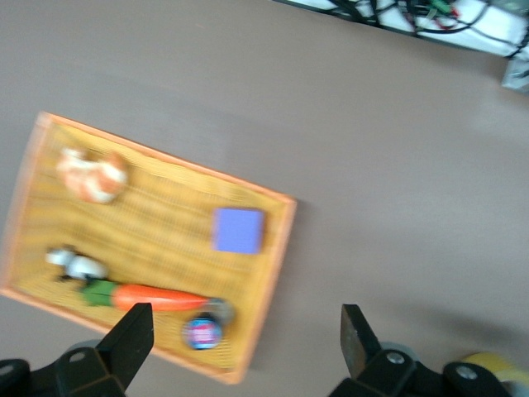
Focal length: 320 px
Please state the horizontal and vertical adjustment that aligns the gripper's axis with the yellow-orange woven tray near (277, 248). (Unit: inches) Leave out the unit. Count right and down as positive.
[0.9, 1.0]
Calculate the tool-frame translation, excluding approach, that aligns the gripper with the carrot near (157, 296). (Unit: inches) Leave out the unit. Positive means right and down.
[-6.4, 4.5]
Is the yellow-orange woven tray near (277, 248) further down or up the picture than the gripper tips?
up
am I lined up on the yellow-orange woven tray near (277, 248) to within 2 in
yes
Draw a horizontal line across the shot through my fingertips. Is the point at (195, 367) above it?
no
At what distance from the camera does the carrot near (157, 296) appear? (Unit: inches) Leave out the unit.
19.6
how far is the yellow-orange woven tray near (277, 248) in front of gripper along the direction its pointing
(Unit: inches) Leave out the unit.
11.0
